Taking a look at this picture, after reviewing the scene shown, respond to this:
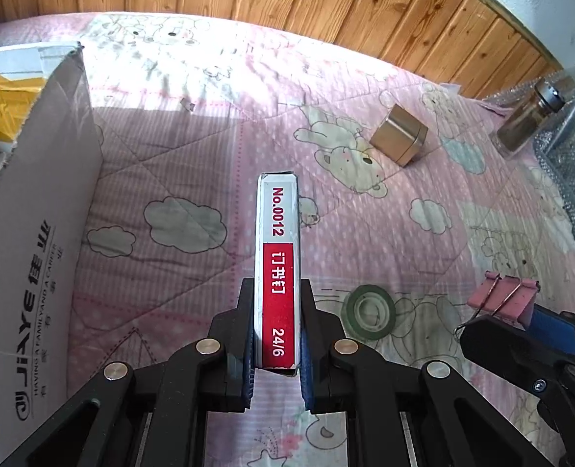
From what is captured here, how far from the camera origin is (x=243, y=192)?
0.25m

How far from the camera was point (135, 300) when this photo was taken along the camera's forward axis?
189 millimetres

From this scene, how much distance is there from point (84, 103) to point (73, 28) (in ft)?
1.00

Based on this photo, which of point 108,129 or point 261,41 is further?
point 261,41

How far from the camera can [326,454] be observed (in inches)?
7.06

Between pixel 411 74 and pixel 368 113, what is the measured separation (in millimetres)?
216

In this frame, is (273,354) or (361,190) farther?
(361,190)

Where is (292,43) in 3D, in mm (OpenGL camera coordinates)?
(11, 285, -392)

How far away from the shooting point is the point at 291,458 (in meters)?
0.17

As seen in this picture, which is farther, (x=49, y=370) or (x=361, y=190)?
(x=361, y=190)

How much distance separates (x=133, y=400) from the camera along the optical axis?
6.3 cm

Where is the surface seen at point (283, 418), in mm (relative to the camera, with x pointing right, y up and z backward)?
(-1, -131, -185)

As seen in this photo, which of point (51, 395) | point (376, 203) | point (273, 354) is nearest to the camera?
point (273, 354)

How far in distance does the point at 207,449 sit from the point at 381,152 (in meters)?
0.34

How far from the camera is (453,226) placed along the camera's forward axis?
1.062 feet

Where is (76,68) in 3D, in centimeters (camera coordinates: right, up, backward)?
(-12.2, 9.3, -12.4)

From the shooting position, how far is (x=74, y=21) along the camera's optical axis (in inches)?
11.12

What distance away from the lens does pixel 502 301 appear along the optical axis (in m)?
0.11

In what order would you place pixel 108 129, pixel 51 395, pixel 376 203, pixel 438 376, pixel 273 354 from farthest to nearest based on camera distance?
pixel 376 203, pixel 108 129, pixel 51 395, pixel 273 354, pixel 438 376

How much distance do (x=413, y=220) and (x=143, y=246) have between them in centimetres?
26.1

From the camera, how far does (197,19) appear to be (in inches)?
13.77

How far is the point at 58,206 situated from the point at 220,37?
33.6 centimetres

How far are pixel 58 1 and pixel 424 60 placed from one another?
681mm
